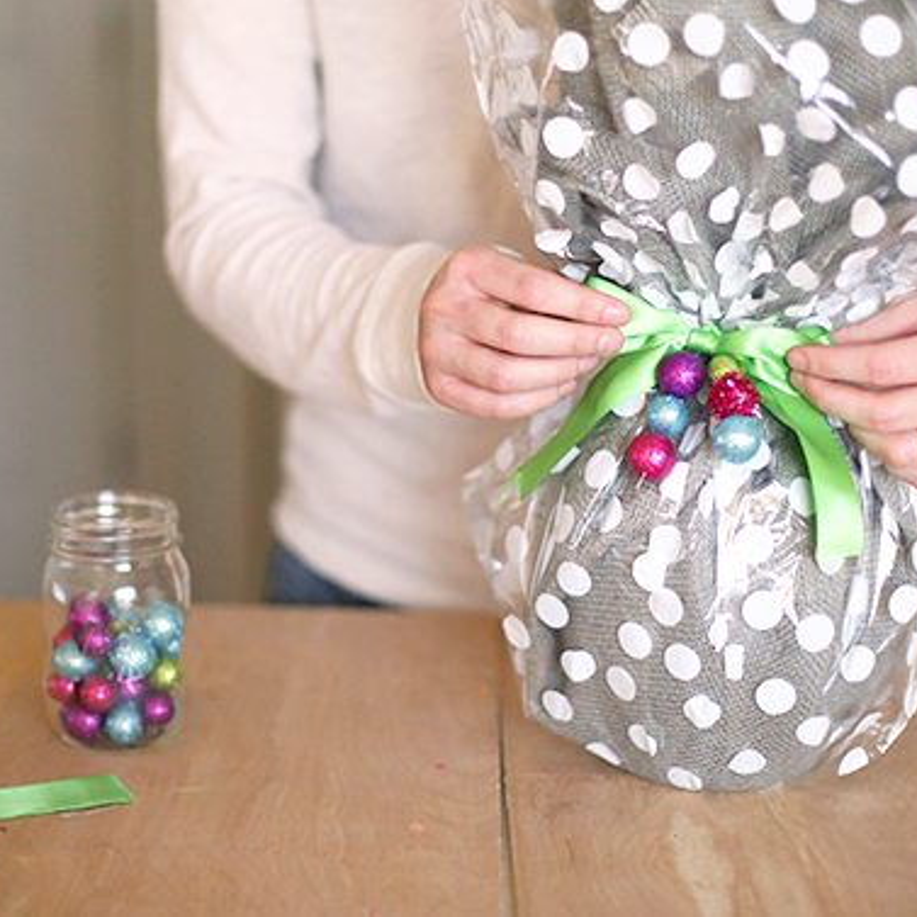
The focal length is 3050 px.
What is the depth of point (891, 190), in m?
1.404
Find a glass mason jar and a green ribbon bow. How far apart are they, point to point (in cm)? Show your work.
Glass mason jar: at (115, 619), depth ~ 157.6 cm
Green ribbon bow: at (764, 378), depth ~ 146.9 cm
Gap across the image ~ 34.9 cm
Depth gap = 157.6 - 146.9 = 10.7 cm
Straight-line distance = sqrt(gap across the image**2 + depth gap**2) = sqrt(34.9**2 + 10.7**2) = 36.5 cm
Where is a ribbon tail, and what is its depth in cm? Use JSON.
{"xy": [10, 801], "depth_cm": 149.2}
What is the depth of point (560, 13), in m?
1.426
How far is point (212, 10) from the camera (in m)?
1.825
